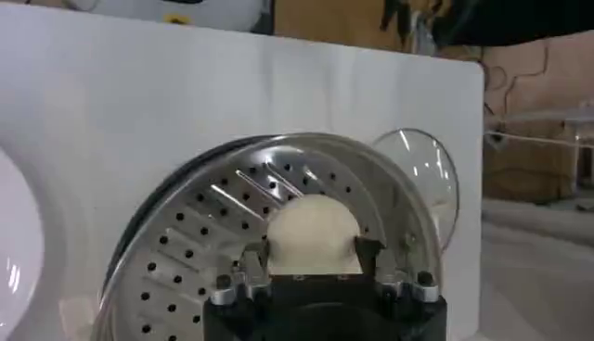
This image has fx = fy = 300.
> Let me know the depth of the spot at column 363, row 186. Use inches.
13.2 inches or so.
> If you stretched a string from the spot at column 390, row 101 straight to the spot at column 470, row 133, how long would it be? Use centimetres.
Approximately 22.3 centimetres.
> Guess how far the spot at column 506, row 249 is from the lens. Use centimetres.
119.4 centimetres or so.
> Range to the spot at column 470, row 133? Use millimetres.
631 millimetres.
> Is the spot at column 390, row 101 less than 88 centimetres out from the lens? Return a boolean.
true
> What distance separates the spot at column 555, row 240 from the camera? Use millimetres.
It's 1268 millimetres away.
